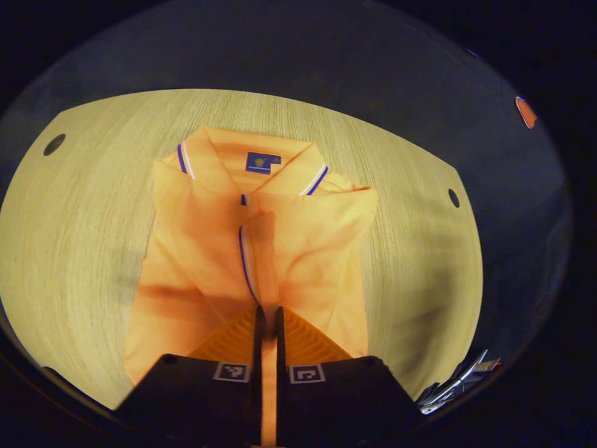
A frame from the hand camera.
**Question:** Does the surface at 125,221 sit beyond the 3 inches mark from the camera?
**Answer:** Yes.

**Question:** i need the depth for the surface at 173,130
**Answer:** Roughly 8.0 inches.

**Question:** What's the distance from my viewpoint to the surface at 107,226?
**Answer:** Roughly 5.3 inches.

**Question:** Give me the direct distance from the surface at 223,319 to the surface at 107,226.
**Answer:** Roughly 6.5 inches.

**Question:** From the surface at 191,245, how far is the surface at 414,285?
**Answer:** Roughly 11.0 inches.

